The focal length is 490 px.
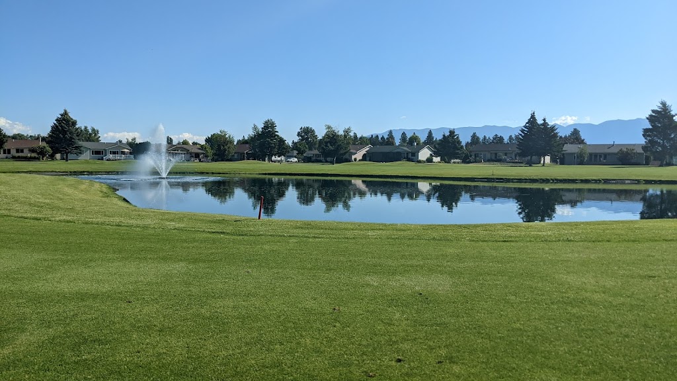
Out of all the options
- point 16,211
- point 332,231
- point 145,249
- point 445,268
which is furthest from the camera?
point 16,211

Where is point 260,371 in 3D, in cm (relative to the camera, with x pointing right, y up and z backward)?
(-74, -173, -468)

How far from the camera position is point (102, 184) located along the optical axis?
39.2m

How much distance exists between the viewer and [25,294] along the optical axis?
22.6 feet

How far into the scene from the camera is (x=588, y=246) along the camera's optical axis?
1092 centimetres

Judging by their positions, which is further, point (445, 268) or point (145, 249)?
point (145, 249)

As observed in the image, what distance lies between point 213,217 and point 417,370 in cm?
1303

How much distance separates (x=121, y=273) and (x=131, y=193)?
97.2ft

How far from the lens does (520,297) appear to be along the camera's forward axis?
681cm

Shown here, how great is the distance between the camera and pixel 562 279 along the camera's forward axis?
7754mm

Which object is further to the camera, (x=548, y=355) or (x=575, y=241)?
(x=575, y=241)

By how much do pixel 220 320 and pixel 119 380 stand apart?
60.0 inches

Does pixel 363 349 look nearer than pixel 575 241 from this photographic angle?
Yes

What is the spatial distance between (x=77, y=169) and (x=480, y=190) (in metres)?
48.6

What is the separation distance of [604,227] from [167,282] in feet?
40.3

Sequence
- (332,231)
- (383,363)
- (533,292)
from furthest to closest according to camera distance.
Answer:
(332,231) → (533,292) → (383,363)

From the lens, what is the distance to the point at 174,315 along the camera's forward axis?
6.09 m

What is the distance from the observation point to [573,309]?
628 cm

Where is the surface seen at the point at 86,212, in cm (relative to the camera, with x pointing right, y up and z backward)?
(-879, -77, -1708)

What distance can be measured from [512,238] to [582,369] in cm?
786

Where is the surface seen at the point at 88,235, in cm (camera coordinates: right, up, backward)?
(-616, -110, -1210)

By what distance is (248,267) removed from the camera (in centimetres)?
865

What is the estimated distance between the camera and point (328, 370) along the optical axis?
4691 mm
